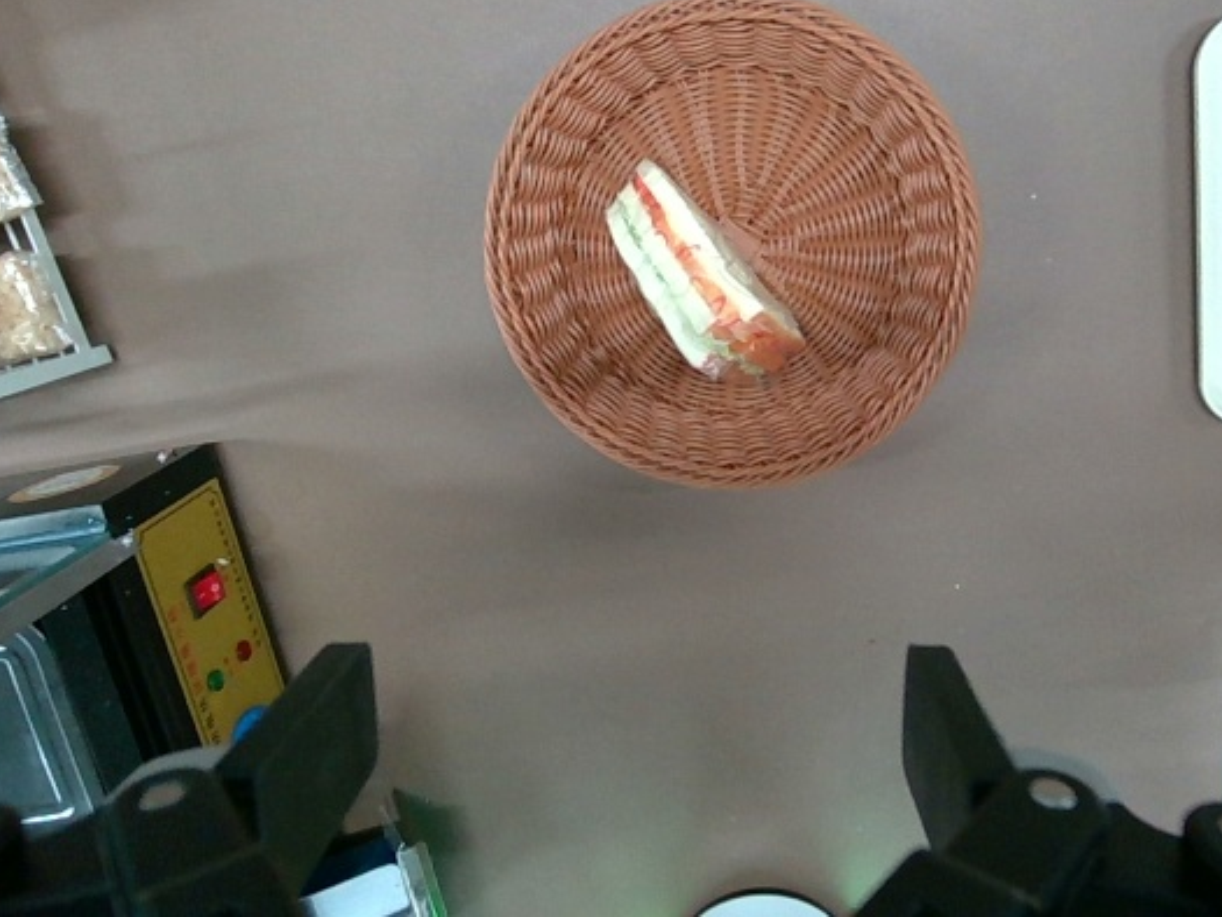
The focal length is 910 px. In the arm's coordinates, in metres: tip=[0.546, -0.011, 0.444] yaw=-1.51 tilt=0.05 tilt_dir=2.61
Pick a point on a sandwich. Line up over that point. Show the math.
Sandwich: pixel (701, 273)
Going straight down, the gripper lands at: (703, 347)
Gap right in the image ≈ -0.002 m
Gap up in the image ≈ 0.036 m
Image right, in the arm's axes = (cos(yaw), sin(yaw)) = (cos(-1.51), sin(-1.51)) = (0.061, -0.998)
Image up, in the arm's axes = (-sin(yaw), cos(yaw)) = (0.998, 0.061)
Move = gap right × image right + gap up × image up = -0.002 × (0.061, -0.998) + 0.036 × (0.998, 0.061) = (0.036, 0.004) m
Target = tip + move = (0.546, -0.011) + (0.036, 0.004) = (0.582, -0.007) m
Distance to move = √(0.036² + 0.004²) = 0.036 m
Lined up already (within 0.02 m)? 0.036 ≥ 0.02, so no
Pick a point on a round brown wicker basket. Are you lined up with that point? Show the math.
Round brown wicker basket: pixel (543, 333)
Going straight down, the gripper lands at: (703, 347)
Gap right in the image ≈ -0.103 m
Gap up in the image ≈ -0.007 m
Image right, in the arm's axes = (cos(yaw), sin(yaw)) = (cos(-1.51), sin(-1.51)) = (0.061, -0.998)
Image up, in the arm's axes = (-sin(yaw), cos(yaw)) = (0.998, 0.061)
Move = gap right × image right + gap up × image up = -0.103 × (0.061, -0.998) + (-0.007) × (0.998, 0.061) = (-0.013, 0.102) m
Target = tip + move = (0.546, -0.011) + (-0.013, 0.102) = (0.533, 0.091) m
Distance to move = √((-0.013)² + 0.102²) = 0.103 m
Lined up (within 0.02 m)? 0.103 ≥ 0.02, so no
